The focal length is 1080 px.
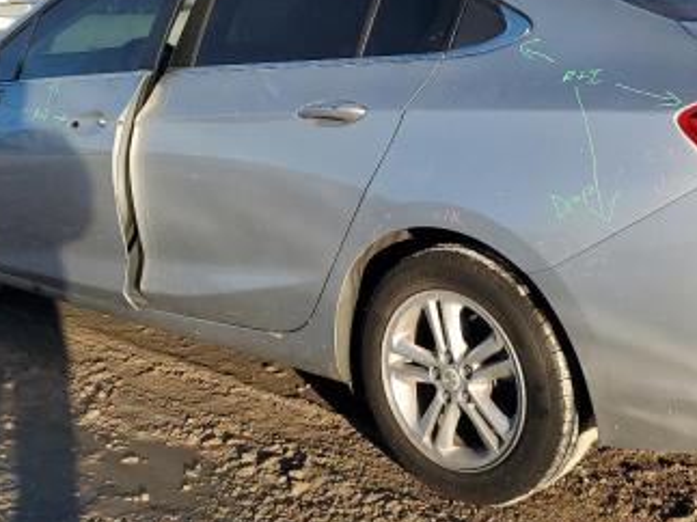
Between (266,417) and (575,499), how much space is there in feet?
3.91

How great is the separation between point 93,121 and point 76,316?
4.63ft

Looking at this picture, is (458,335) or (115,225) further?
(115,225)

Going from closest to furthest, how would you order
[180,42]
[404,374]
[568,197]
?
[568,197] < [404,374] < [180,42]

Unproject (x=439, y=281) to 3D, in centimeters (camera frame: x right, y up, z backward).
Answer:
(26, -6, -305)

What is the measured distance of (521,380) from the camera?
2935 millimetres

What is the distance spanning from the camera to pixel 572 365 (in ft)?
9.43

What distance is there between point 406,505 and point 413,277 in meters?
0.69

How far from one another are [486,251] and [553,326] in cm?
27

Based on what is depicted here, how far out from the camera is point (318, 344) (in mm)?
3451

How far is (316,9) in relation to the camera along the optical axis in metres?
3.53

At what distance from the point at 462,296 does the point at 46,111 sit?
2100 millimetres

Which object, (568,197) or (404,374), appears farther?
(404,374)

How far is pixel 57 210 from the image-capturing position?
14.1 ft

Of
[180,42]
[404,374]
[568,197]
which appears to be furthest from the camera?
[180,42]

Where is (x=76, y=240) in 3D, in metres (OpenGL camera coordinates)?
(-1.04, 0.08, -4.23)

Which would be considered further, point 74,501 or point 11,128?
point 11,128

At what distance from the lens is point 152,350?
15.2ft

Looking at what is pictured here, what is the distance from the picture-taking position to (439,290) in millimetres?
3062

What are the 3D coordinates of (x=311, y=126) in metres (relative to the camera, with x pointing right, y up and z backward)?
(-0.11, 0.42, -3.33)

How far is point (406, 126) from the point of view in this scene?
308 centimetres

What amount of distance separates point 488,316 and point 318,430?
3.42 ft

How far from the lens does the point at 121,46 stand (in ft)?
13.7
